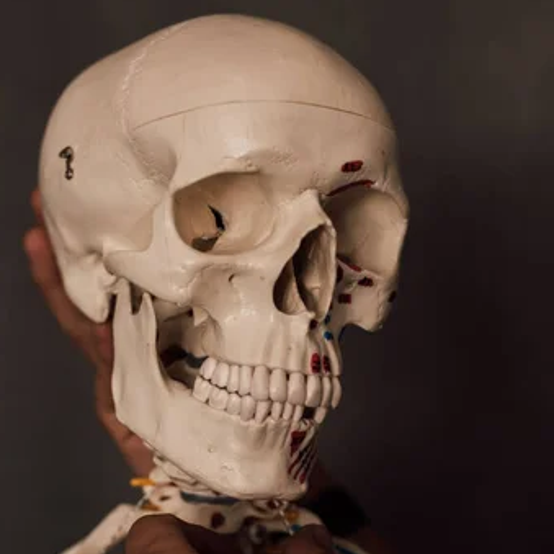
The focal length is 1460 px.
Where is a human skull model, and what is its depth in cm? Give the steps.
Position in the image: (226, 239)
Edge pixels: (209, 17), (245, 497)
Apparent size = √((245 - 209)² + (497 - 17)²) = 481 px
Actual size ≈ 21.3 cm
Distance from the camera = focal length × actual size / apparent size = 1460 × 21.3 / 481 = 64.7 cm
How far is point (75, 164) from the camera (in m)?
0.68
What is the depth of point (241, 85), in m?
0.62
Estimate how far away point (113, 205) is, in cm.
67.3
